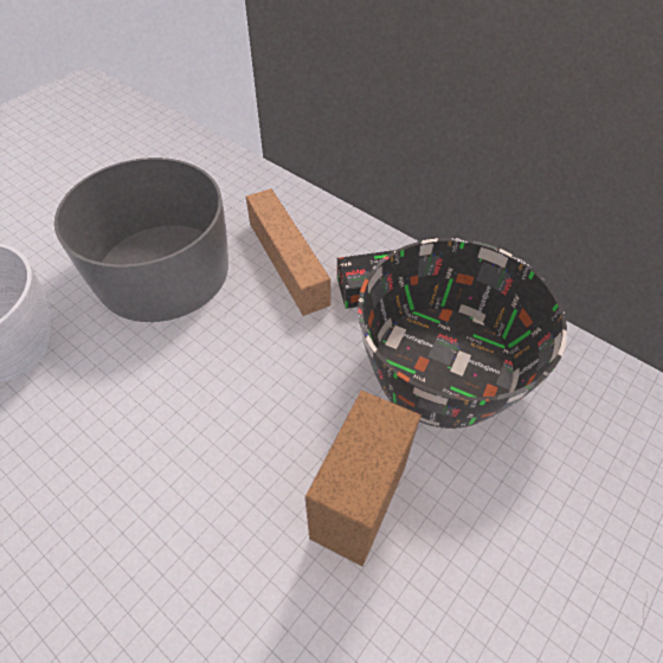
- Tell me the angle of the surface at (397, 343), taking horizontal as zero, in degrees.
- 0°
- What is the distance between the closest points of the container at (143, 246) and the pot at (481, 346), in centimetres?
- 12.2 centimetres
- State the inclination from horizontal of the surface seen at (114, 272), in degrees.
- 90°
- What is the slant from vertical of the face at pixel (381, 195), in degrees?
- 0°
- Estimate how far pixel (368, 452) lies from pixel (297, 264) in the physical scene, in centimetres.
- 18.7 centimetres
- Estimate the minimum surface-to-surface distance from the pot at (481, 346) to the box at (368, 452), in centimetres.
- 2.0 centimetres
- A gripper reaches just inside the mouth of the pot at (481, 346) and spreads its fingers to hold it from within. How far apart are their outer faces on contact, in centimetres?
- 12.8 centimetres
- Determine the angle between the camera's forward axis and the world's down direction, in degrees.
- 36°
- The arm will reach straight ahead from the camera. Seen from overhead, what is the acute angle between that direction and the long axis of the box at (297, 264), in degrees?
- 26°
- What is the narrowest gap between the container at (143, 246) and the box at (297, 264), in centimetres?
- 2.8 centimetres
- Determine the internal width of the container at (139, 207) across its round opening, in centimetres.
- 11.9 centimetres
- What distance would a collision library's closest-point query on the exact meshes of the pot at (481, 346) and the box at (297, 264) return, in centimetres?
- 4.2 centimetres
